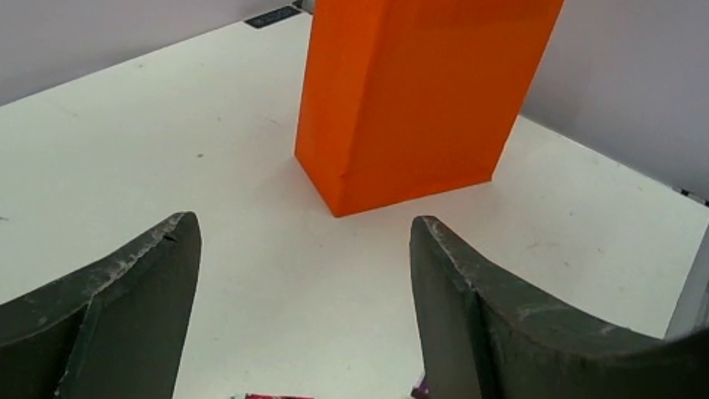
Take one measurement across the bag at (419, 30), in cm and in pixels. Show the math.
Actual size ~ 22.6 cm
Endpoints: (315, 15), (544, 49)
Size in pixels = sqrt((544 - 315)**2 + (49 - 15)**2) = 232 px
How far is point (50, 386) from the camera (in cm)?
7.2
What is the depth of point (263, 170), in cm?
64.7
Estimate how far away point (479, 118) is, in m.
0.594
